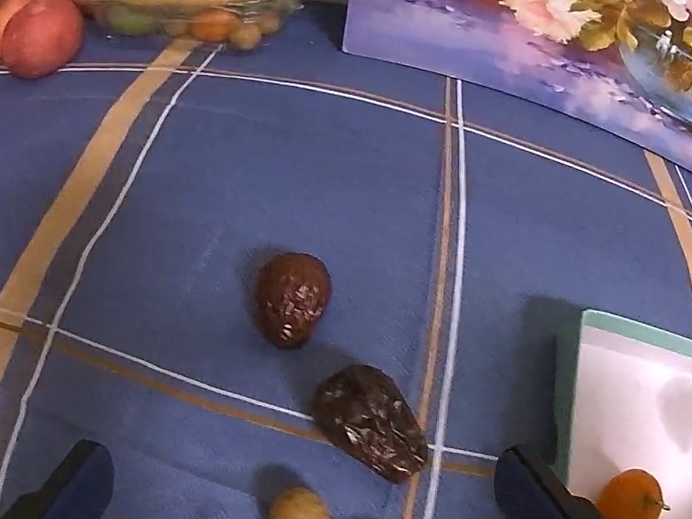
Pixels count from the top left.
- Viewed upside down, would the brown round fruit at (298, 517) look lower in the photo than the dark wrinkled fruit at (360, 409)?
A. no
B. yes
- A
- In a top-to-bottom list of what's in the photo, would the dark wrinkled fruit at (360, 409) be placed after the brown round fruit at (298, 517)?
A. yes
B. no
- B
